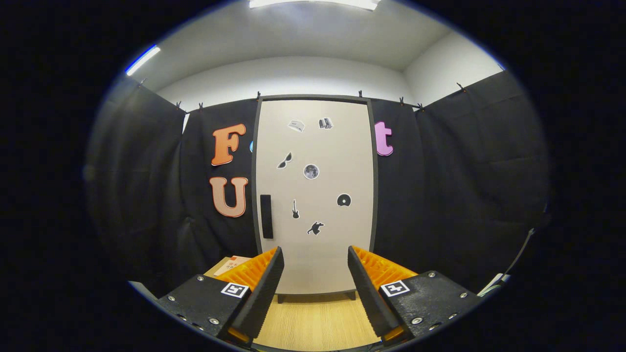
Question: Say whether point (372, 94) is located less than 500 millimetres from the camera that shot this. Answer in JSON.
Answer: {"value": false}

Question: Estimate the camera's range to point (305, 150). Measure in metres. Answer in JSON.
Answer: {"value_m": 0.45}

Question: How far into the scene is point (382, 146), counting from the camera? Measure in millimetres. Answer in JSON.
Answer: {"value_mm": 1130}

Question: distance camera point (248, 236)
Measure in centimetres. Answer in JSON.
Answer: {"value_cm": 101}

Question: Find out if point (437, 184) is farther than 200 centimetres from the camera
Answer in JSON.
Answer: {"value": false}

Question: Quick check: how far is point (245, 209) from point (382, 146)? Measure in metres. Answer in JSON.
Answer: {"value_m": 1.12}

